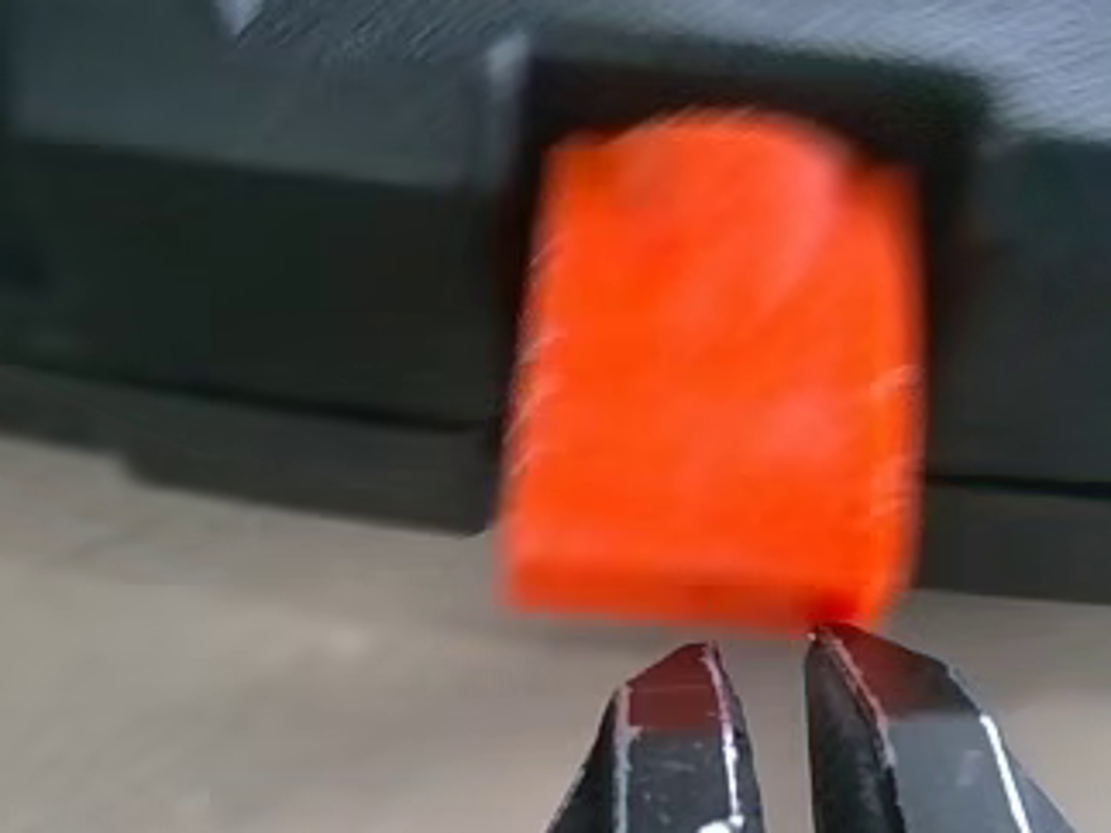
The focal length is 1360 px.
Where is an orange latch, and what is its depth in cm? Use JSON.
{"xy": [713, 359], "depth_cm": 9.7}
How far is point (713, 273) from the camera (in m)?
0.098
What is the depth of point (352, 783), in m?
0.125
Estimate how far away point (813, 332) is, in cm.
9.8
